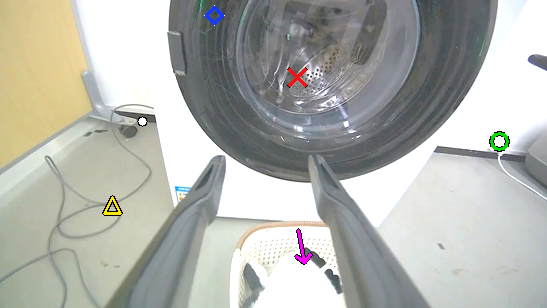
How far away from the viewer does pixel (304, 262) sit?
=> About 43.3 cm.
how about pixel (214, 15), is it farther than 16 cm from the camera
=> Yep
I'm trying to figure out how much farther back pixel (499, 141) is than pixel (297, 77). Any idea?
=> Depth difference is 63.4 cm.
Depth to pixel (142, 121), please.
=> Roughly 102.4 cm.
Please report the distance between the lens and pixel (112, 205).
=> 62.5 cm.
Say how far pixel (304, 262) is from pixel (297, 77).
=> roughly 38.1 cm
